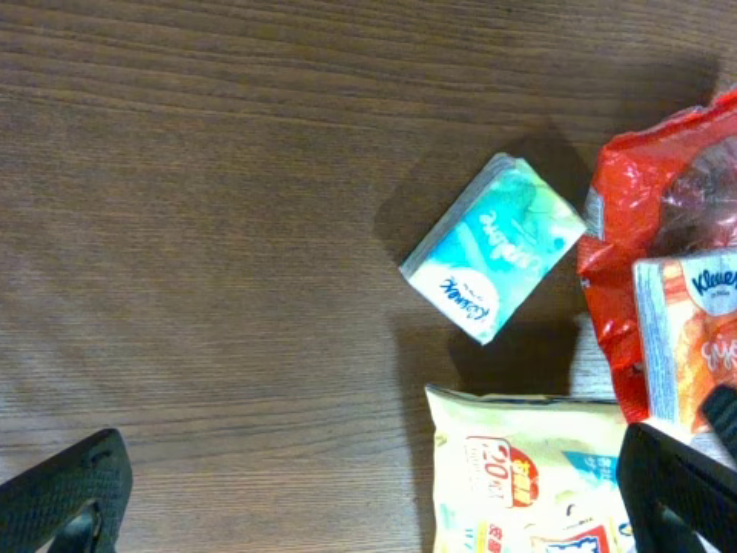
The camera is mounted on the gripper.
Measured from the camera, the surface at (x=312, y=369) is 0.256 m away.
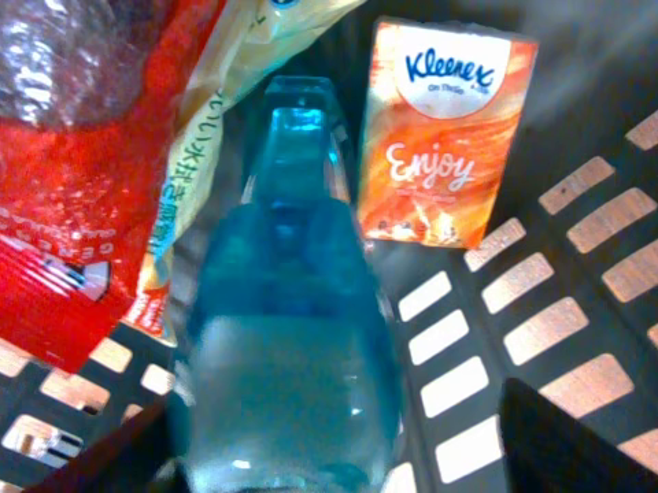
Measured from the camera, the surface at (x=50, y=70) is 0.086 m away.
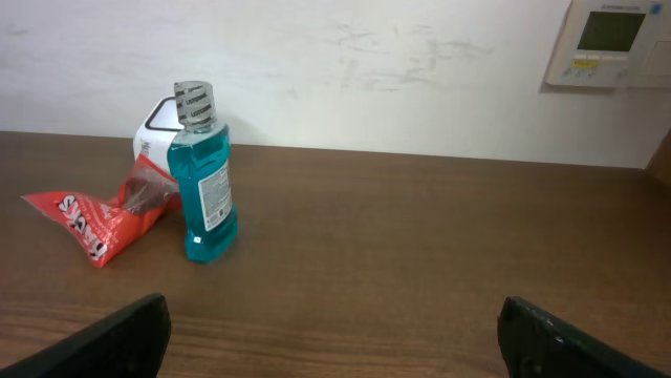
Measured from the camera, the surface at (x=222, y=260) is 0.359 m away.
